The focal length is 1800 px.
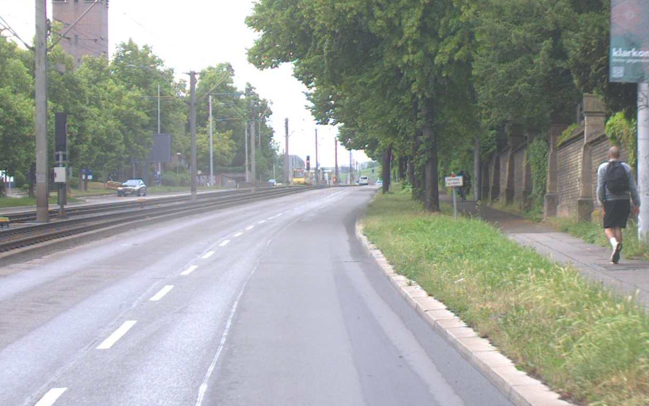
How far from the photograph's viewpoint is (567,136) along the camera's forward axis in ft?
165

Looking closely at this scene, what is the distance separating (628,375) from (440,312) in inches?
348

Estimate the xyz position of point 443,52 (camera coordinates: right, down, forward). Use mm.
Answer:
(3631, -4556, 54819)

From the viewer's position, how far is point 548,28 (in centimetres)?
4917

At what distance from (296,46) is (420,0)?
18.2 ft

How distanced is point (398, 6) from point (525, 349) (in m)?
41.3

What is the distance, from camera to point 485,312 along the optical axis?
60.5 feet

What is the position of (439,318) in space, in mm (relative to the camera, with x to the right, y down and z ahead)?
(1225, 1224, 19245)

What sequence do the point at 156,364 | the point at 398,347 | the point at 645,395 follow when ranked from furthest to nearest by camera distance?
the point at 398,347, the point at 156,364, the point at 645,395

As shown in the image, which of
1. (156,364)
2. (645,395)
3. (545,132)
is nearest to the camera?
(645,395)

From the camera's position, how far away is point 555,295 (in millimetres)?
17491

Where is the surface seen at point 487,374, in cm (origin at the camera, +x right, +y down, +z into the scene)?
(127, 132, 1404)

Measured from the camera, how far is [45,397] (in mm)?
12886

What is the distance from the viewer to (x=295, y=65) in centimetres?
6462

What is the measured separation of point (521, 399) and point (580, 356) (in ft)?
3.96

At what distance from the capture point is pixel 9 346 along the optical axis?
55.2ft

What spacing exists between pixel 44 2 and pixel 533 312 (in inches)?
1640

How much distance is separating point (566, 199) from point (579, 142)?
2956 mm

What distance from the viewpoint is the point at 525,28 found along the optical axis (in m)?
49.2

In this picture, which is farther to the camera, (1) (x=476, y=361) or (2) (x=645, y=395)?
(1) (x=476, y=361)

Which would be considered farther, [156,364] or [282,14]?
[282,14]

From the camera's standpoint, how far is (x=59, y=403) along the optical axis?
12709 mm

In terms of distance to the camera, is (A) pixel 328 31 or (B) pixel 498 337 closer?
(B) pixel 498 337
